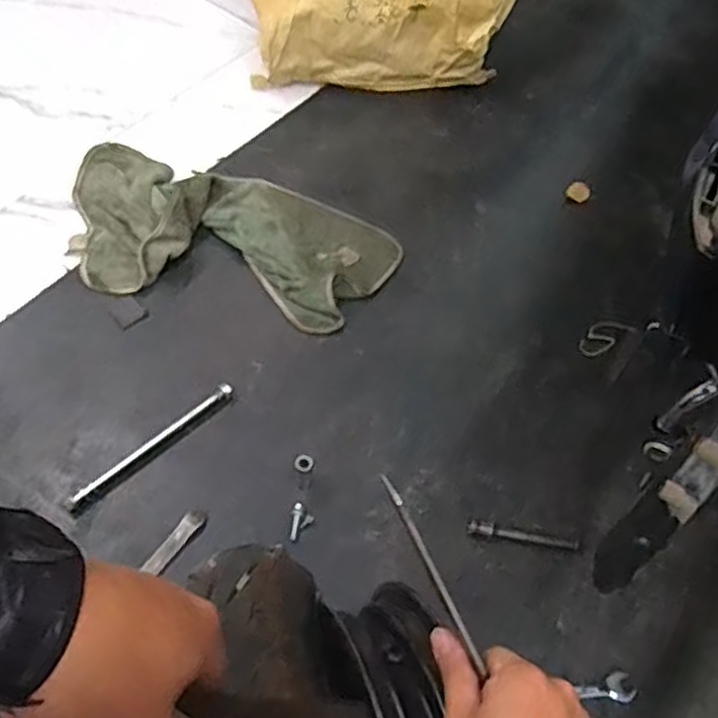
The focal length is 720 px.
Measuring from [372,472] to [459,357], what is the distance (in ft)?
0.687

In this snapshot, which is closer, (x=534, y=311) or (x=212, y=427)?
(x=212, y=427)

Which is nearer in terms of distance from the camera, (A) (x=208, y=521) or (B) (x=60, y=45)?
(A) (x=208, y=521)

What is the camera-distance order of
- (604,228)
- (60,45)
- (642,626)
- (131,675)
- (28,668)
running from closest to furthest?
(28,668) → (131,675) → (642,626) → (604,228) → (60,45)

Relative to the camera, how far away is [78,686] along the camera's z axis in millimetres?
260

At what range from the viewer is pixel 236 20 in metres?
1.324

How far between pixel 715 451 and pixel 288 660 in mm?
333

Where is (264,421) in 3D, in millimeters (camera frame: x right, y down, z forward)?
(-118, 78, 899)

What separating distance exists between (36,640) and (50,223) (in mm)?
916

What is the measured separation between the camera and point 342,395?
36.77 inches

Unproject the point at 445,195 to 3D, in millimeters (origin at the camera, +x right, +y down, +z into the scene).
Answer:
(135, -255, 1124)

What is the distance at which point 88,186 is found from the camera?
108.0 centimetres

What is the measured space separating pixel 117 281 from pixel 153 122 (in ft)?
1.073

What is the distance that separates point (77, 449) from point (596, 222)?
32.27 inches

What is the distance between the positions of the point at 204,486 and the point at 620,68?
1039 mm

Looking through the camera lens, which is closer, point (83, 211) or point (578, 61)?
point (83, 211)

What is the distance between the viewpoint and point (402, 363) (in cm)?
96.9

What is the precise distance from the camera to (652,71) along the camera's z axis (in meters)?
1.292

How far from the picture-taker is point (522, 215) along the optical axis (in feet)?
3.684

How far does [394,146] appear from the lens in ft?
3.826

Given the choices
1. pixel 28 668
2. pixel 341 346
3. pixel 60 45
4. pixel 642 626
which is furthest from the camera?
pixel 60 45

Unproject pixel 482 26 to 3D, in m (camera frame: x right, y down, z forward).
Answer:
(0.200, -0.537, 1.163)

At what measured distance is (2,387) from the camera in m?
0.896
